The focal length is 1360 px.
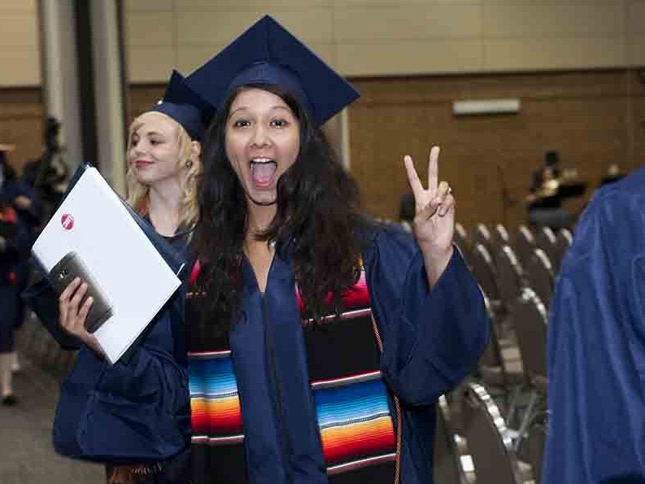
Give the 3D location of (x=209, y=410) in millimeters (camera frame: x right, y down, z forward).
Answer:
(-211, 314, 2526)

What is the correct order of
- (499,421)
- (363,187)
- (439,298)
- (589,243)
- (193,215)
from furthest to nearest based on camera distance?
(363,187), (193,215), (499,421), (439,298), (589,243)

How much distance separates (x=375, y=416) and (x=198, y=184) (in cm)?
60

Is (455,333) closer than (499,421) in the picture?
Yes

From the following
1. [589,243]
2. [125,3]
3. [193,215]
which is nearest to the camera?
[589,243]

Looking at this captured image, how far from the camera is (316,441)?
2435 mm

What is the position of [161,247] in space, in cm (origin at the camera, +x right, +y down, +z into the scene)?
(-30, 1, 255)

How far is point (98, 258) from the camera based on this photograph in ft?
8.51

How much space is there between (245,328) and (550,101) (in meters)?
18.3

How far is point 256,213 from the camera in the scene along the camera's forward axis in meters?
2.64

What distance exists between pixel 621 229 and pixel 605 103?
19160mm

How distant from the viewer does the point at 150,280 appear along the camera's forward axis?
255 centimetres

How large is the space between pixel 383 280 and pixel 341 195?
198 millimetres

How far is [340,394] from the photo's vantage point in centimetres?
246

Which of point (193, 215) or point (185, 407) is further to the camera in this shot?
point (193, 215)

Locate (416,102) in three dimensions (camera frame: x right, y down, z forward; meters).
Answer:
(1.38, -2.05, 19.93)

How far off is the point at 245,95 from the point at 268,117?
0.07 meters

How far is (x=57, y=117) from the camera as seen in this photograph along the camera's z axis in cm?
1800

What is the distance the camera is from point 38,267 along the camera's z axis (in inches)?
106

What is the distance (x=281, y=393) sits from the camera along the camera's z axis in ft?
8.04

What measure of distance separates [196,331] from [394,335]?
1.22 ft

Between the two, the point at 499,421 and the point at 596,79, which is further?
the point at 596,79

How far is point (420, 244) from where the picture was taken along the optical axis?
2380mm
